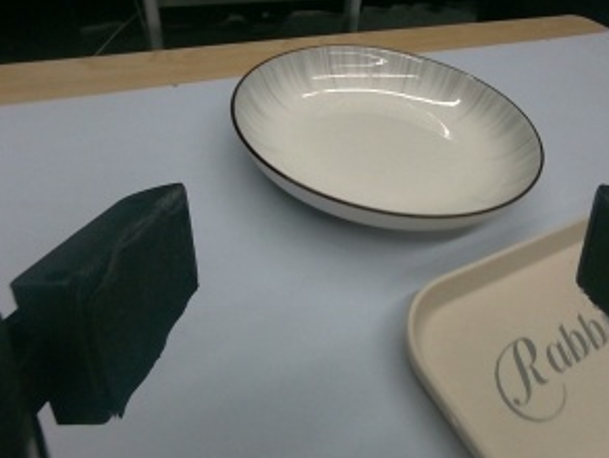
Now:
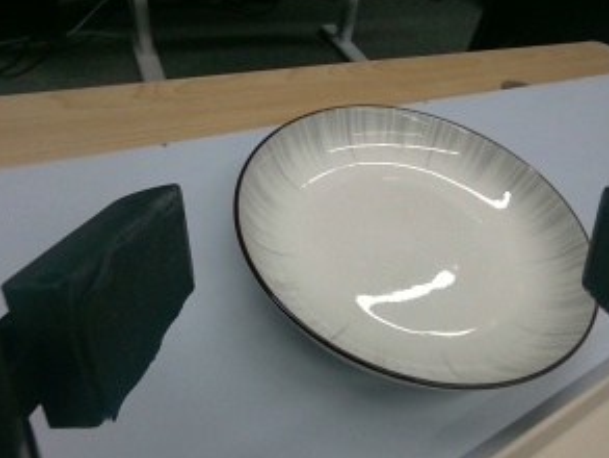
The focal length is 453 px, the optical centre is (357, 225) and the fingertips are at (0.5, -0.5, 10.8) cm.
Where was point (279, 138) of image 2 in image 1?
[269, 66]
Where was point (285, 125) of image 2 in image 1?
[274, 58]
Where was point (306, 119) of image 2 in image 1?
[292, 54]
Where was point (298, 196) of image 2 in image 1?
[286, 113]
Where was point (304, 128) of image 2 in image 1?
[291, 60]
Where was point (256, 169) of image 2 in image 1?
[249, 87]
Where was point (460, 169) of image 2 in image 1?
[431, 93]
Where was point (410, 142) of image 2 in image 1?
[386, 72]
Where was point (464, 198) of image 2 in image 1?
[435, 117]
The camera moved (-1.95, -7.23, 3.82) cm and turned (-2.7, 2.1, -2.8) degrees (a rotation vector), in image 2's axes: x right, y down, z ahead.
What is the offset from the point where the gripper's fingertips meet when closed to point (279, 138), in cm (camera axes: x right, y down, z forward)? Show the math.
In image 1: (269, 66)
Lens distortion: small
Without the rotation = (269, 66) rotated by (2.7, -2.1, 2.8) degrees = (259, 36)
Parallax in y = 36 - 138 = -102 px
Pixels from centre = 36 - 225 = -189 px
Depth = (focal length × move down - pixels from centre × move ahead) / parallax = (453 × (-7.23) - (-189) × 3.82) / (-102) = (-3275.19 - (-721.98)) / (-102) = -2553.21 / (-102) = 25.0 cm
Right of the camera = (x - centre x) × depth / focal length = (279 - 357) × 25.0 / 453 = -4.3 cm
Down from the camera = (y - centre y) × depth / focal length = (138 - 225) × 25.0 / 453 = -4.8 cm
From the fingertips = (right, down, depth) - fingertips = (-4.3, -4.8, 25.0) - (0.5, -0.5, 10.8) = (-4.8, -4.3, 14.2) cm
Between the fingers? no
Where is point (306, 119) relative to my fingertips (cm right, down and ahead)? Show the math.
In image 1: (292, 54)
Lens distortion: small
Without the rotation = (292, 54) rotated by (2.7, -2.1, 2.8) degrees = (283, 25)
Parallax in y = 25 - 119 = -94 px
Pixels from centre = 25 - 225 = -200 px
Depth = (focal length × move down - pixels from centre × move ahead) / parallax = (453 × (-7.23) - (-200) × 3.82) / (-94) = (-3275.19 - (-764)) / (-94) = -2511.19 / (-94) = 26.7 cm
Right of the camera = (x - centre x) × depth / focal length = (306 - 357) × 26.7 / 453 = -3.0 cm
Down from the camera = (y - centre y) × depth / focal length = (119 - 225) × 26.7 / 453 = -6.2 cm
From the fingertips = (right, down, depth) - fingertips = (-3.0, -6.2, 26.7) - (0.5, -0.5, 10.8) = (-3.5, -5.7, 15.9) cm
Between the fingers? no
